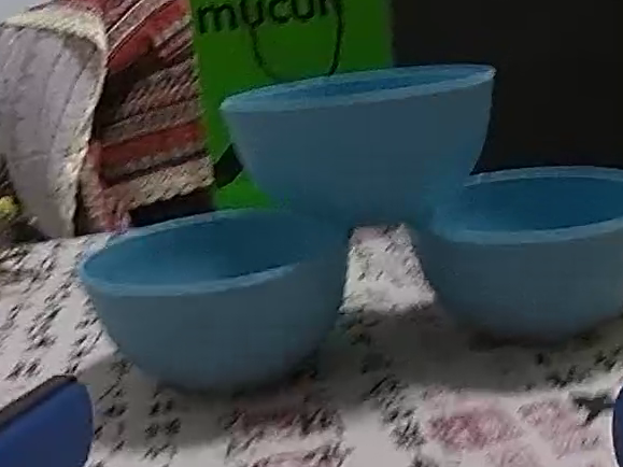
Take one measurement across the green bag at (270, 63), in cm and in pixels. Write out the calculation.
Physical size ~ 17.2 cm
Endpoints: (198, 73), (390, 47)
Apparent size = sqrt((390 - 198)**2 + (73 - 47)**2) = 194 px
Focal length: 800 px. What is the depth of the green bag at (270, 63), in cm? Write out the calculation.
Distance = focal length * physical size / apparent size = 800 * 17.2 / 194 = 70.9 cm
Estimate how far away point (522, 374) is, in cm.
39.7
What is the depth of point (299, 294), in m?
0.383
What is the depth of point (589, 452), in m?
0.316
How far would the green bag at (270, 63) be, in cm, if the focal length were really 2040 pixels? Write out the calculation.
Distance = focal length * physical size / apparent size = 2040 * 17.2 / 194 = 180.9 cm
